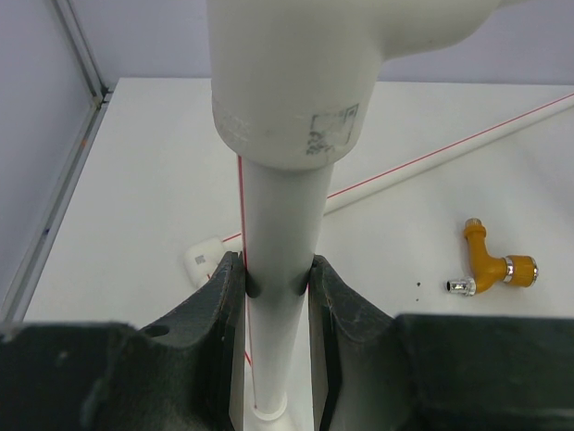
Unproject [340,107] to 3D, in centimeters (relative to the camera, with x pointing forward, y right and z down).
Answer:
(6.8, 1.0, -2.0)

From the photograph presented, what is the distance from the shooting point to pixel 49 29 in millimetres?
547

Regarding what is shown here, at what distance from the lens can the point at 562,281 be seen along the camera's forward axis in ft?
1.500

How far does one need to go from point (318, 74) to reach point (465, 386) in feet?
0.164

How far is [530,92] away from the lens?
0.707m

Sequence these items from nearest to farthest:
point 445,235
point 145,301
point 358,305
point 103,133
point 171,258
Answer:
point 358,305 < point 145,301 < point 171,258 < point 445,235 < point 103,133

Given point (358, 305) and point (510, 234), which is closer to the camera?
point (358, 305)

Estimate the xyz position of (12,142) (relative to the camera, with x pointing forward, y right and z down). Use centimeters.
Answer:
(47.4, -36.2, -9.6)

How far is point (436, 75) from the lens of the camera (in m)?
0.706

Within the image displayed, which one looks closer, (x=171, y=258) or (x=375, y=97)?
(x=171, y=258)

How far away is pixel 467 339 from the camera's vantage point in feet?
0.108

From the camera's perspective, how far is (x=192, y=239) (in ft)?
1.535

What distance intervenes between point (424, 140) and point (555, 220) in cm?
22.2

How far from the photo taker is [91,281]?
16.84 inches

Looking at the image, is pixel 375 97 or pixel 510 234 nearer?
pixel 510 234

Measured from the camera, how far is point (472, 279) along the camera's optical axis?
429 mm

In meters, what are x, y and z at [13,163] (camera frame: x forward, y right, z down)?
(0.476, -0.362, -0.069)

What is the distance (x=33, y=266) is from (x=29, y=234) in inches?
2.23

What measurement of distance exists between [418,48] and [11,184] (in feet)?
1.841

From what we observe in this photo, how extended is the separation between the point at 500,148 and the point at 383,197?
0.245m

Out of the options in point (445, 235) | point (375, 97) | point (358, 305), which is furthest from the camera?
point (375, 97)

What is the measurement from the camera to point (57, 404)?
0.029 meters

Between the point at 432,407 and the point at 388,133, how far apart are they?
61.9 cm
